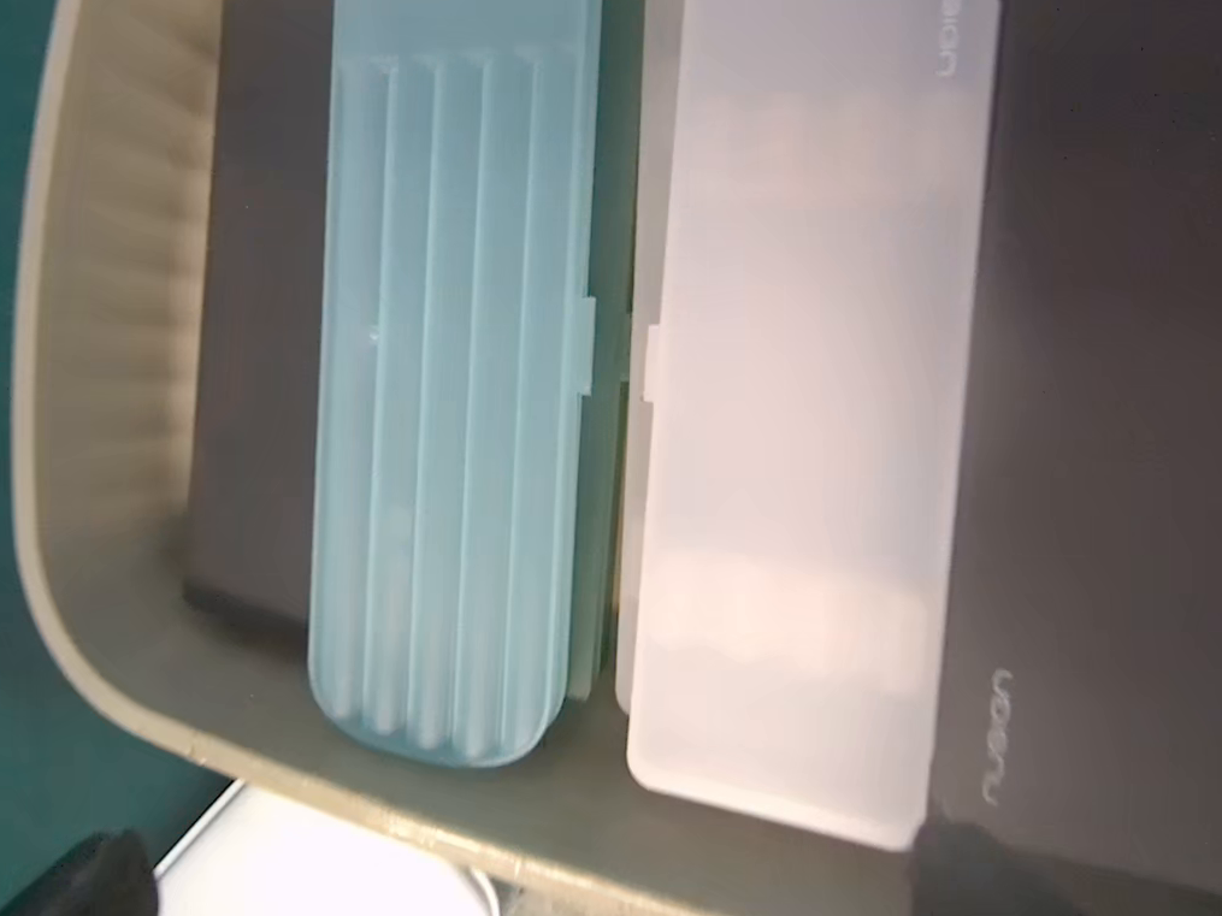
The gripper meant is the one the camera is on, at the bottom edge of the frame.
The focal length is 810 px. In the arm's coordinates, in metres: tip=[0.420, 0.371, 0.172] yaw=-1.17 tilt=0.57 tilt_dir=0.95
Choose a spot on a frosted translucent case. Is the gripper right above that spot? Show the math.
Frosted translucent case: at (798, 368)
Going straight down, the gripper lands at: (664, 653)
Offset right in the picture ≈ 0.033 m
Offset up in the picture ≈ 0.071 m
Picture right, in the arm's axes = (cos(yaw), sin(yaw)) = (cos(-1.17), sin(-1.17)) = (0.390, -0.921)
Picture up, in the arm's axes = (-sin(yaw), cos(yaw)) = (0.921, 0.390)
Move = offset right × picture right + offset up × picture up = 0.033 × (0.390, -0.921) + 0.071 × (0.921, 0.390) = (0.078, -0.003) m
Goal = tip + move = (0.420, 0.371) + (0.078, -0.003) = (0.498, 0.368) m
Length of the move = √(0.078² + (-0.003)²) = 0.078 m
Lined up (within 0.02 m)? 0.078 ≥ 0.02, so no
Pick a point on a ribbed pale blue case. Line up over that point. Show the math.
Ribbed pale blue case: at (447, 349)
Going straight down, the gripper lands at: (664, 653)
Offset right in the picture ≈ -0.061 m
Offset up in the picture ≈ 0.076 m
Picture right, in the arm's axes = (cos(yaw), sin(yaw)) = (cos(-1.17), sin(-1.17)) = (0.390, -0.921)
Picture up, in the arm's axes = (-sin(yaw), cos(yaw)) = (0.921, 0.390)
Move = offset right × picture right + offset up × picture up = -0.061 × (0.390, -0.921) + 0.076 × (0.921, 0.390) = (0.046, 0.086) m
Goal = tip + move = (0.420, 0.371) + (0.046, 0.086) = (0.466, 0.457) m
Length of the move = √(0.046² + 0.086²) = 0.098 m
Lined up to begin with (within 0.02 m)? 0.098 ≥ 0.02, so no
